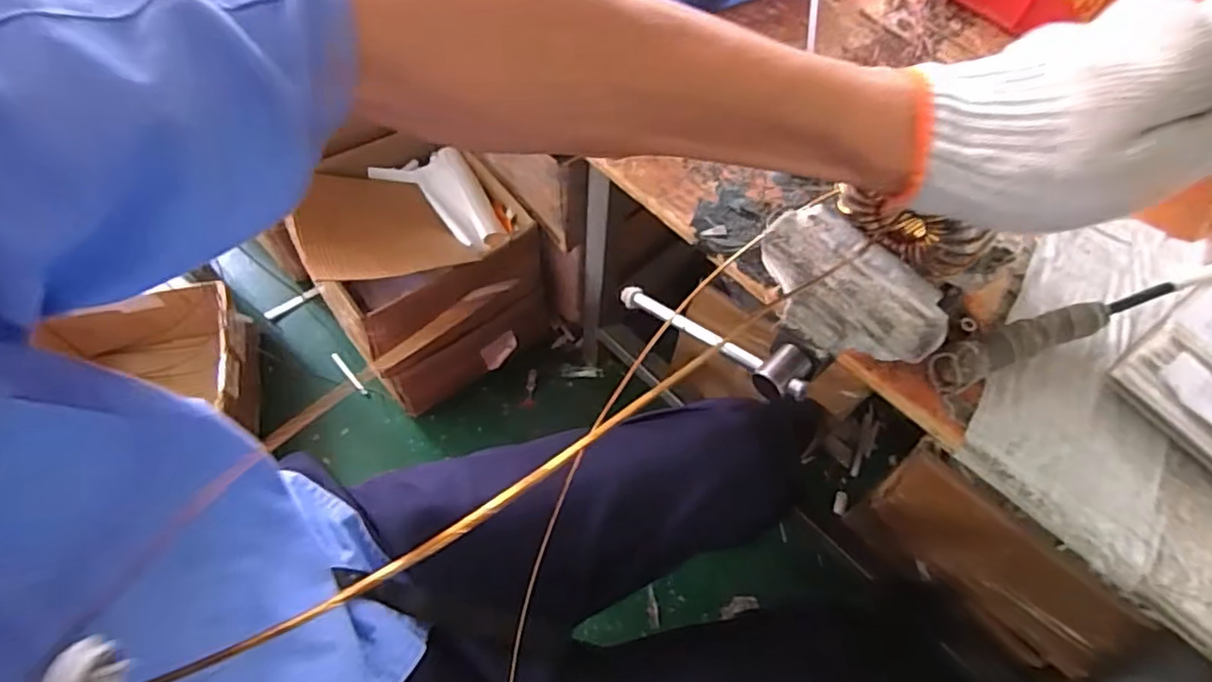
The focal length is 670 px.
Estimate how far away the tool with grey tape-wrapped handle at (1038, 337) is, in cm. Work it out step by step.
Edge pixels: (937, 388), (1183, 284)
Real size ≈ 18.7 cm
Size in pixels = √((1183 - 937)² + (388 - 284)²) = 267 px
Depth = focal length × real size / size in pixels = 670 × 18.7 / 267 = 46.9 cm
